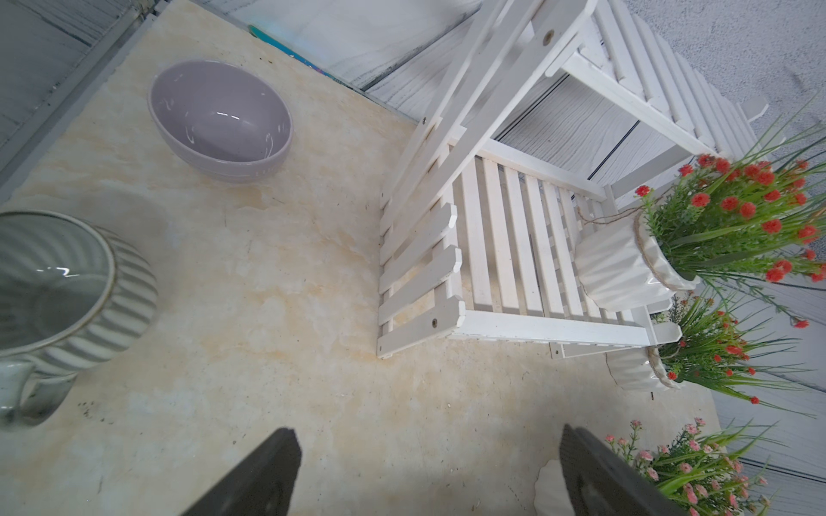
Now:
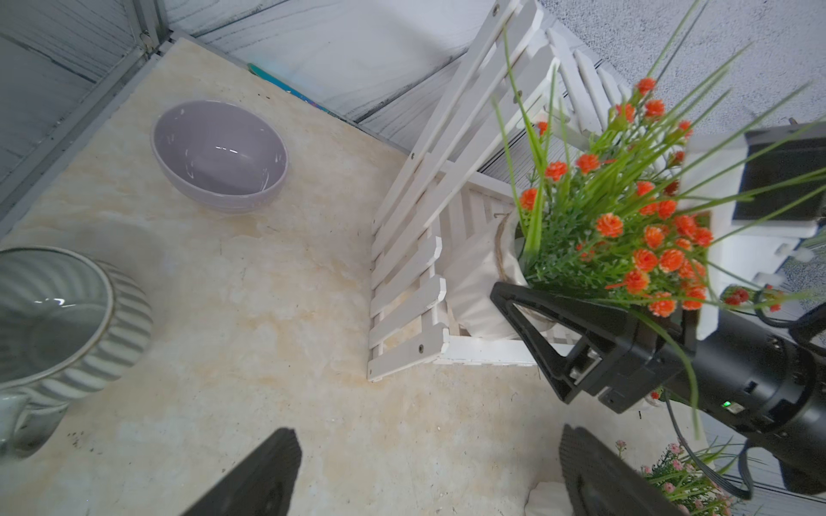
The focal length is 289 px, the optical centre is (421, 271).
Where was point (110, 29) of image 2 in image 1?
out of view
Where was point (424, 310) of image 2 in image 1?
[438, 283]
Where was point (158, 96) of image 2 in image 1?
[155, 59]
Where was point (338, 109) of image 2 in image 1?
[344, 76]
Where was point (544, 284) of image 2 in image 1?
moved
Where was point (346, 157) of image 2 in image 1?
[352, 127]
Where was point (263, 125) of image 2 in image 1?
[265, 89]
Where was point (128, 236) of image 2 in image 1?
[130, 206]
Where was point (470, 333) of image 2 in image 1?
[486, 307]
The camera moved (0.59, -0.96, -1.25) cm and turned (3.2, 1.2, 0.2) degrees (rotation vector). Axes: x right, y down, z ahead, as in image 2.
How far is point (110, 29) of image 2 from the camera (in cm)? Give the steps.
Match in image 1: out of view, so can't triangulate
Depth ≈ 33.3 cm
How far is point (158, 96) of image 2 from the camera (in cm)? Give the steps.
Match in image 1: (155, 59)
Lens distortion: small, but non-square pixels can throw off triangulation
Depth ≈ 34.5 cm
